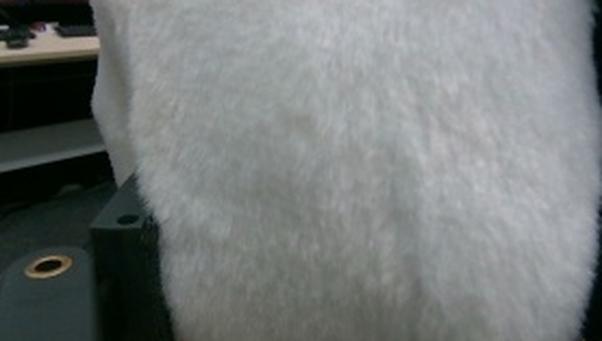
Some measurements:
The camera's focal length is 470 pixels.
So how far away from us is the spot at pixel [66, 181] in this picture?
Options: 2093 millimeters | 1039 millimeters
2093 millimeters
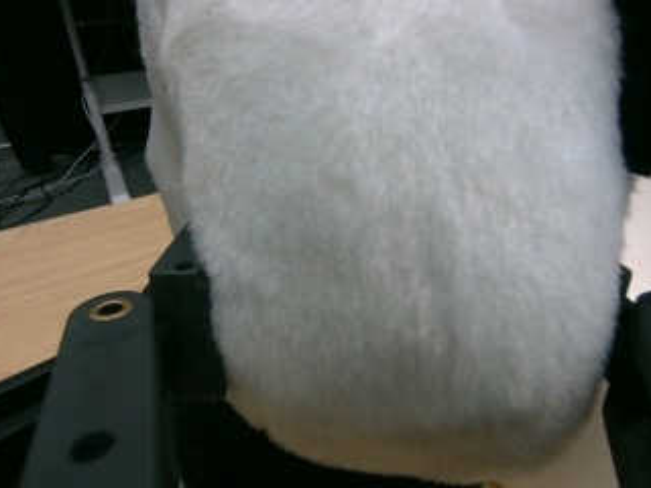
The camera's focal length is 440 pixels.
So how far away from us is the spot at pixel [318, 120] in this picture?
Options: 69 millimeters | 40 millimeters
69 millimeters
